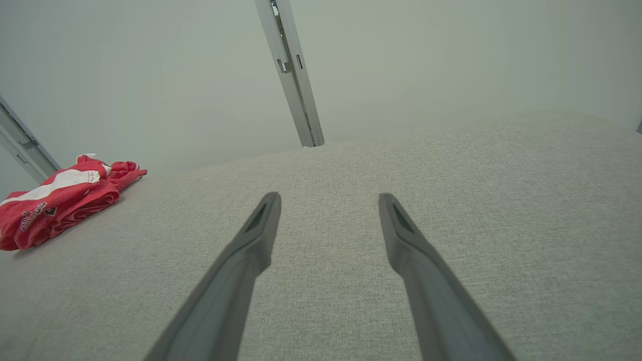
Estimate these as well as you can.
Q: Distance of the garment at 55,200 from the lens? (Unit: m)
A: 0.41
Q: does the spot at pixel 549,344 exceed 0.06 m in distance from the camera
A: Yes.
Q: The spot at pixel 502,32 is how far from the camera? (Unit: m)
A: 0.58
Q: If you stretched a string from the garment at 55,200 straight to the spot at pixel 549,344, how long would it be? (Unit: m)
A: 0.66
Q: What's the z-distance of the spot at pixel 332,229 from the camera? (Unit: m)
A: 0.26
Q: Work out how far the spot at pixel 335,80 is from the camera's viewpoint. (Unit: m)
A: 0.68
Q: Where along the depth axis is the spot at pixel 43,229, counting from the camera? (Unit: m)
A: 0.41
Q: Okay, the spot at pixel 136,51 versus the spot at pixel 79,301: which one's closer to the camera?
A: spot at pixel 79,301
